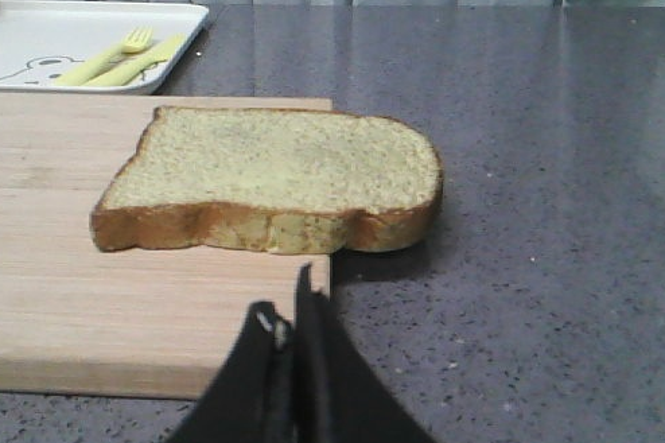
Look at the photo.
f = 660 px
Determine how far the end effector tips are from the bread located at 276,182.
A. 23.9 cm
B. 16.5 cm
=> B
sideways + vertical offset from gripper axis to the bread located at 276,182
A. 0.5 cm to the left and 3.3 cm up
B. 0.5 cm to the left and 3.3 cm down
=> B
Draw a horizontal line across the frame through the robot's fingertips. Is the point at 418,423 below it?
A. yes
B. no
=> A
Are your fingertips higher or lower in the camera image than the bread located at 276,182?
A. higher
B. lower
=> B
